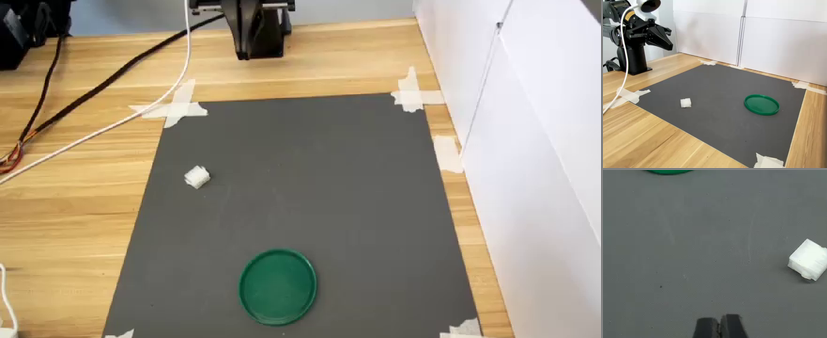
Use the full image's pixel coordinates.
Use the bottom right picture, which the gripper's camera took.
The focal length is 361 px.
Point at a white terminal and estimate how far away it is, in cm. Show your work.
Location: (811, 260)
Edge pixels: (796, 249), (825, 270)
Apparent size = √((825 - 796)² + (270 - 249)²) = 36 px
Real size ≈ 2.7 cm
Distance from the camera = focal length × real size / apparent size = 361 × 2.7 / 36 = 27.1 cm
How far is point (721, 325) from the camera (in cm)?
10.4
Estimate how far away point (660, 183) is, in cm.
35.2
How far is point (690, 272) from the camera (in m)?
0.283
